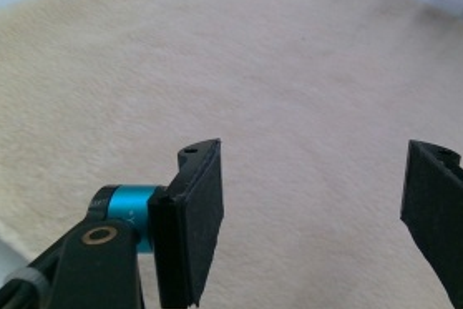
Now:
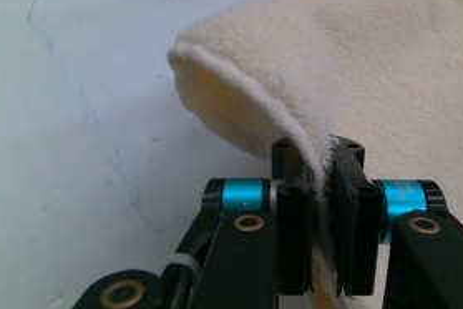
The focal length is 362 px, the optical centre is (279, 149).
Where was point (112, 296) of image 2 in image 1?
on the gripper
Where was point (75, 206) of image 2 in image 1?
out of view
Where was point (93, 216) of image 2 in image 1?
out of view
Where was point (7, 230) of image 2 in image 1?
out of view
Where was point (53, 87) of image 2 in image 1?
out of view
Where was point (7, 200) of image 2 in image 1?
out of view
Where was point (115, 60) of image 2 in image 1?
out of view
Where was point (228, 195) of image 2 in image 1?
on the gripper
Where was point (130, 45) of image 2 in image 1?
out of view
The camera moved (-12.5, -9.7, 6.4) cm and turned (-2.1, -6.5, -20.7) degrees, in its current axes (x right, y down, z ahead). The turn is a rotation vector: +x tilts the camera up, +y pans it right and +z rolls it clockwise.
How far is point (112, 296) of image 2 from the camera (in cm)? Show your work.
Same point in image 1: it moves with the camera, so can't triangulate
Estimated depth ~ 5.5 cm
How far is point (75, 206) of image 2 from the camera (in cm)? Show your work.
Same point in image 1: out of view, so can't triangulate
Estimated depth ~ 13.1 cm
